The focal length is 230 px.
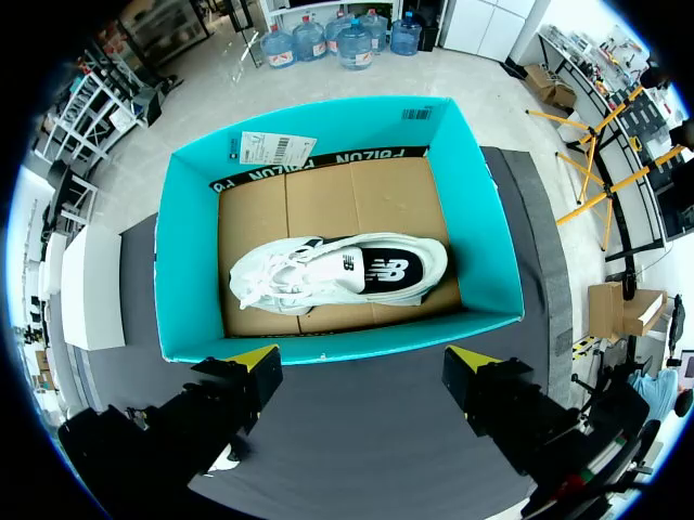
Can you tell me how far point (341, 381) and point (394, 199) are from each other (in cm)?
30.2

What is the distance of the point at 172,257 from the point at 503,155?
624 mm

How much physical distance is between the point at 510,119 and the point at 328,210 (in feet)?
6.55

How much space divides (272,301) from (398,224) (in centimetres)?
21.9

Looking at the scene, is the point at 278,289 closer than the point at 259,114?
Yes

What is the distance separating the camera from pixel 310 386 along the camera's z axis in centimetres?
31.9

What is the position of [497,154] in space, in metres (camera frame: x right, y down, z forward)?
(0.286, -0.241, 0.383)

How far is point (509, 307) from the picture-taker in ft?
0.68

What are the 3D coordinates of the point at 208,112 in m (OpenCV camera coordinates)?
(-1.385, -1.387, 1.327)

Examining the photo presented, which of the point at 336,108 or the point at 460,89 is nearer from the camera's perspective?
the point at 336,108

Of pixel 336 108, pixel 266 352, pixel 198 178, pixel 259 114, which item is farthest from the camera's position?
pixel 259 114

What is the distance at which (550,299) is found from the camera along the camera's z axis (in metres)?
0.34

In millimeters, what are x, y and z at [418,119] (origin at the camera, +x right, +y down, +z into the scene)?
(77, -207, 266)

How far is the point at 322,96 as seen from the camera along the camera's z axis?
1336 millimetres

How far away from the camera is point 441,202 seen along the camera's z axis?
348 millimetres

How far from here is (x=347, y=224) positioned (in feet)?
1.16

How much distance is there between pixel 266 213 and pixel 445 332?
32.3cm

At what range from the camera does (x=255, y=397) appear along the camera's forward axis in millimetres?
73

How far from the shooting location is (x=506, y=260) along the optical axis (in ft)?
0.67

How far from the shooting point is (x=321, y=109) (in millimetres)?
229

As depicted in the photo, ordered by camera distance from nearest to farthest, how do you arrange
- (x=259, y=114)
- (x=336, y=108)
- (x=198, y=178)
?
(x=336, y=108), (x=198, y=178), (x=259, y=114)

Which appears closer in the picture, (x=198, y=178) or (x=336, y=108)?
(x=336, y=108)

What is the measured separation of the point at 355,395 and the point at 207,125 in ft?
7.03
